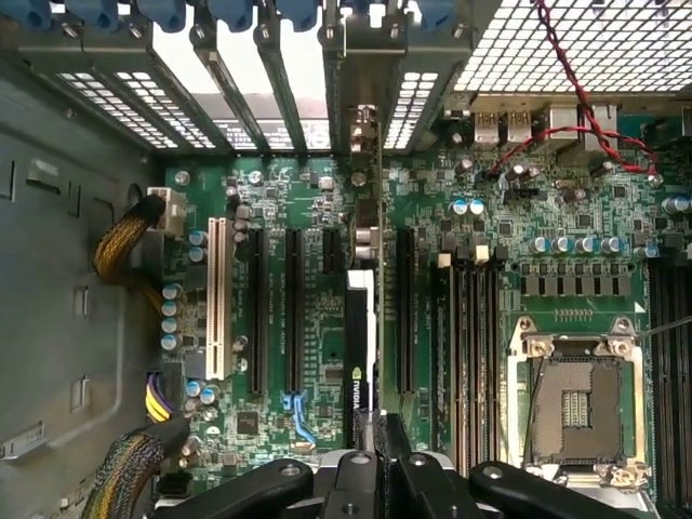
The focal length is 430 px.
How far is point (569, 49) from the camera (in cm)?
16.9
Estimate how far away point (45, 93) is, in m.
0.156
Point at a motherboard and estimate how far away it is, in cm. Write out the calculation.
Position in the image: (503, 289)
Opposite edges: (163, 314), (635, 334)
Size in pixels = sqrt((635 - 163)**2 + (334 - 314)**2) = 472 px
Physical size ~ 26.2 cm
Depth = focal length * physical size / size in pixels = 430 * 26.2 / 472 = 23.9 cm
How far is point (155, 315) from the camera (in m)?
0.240
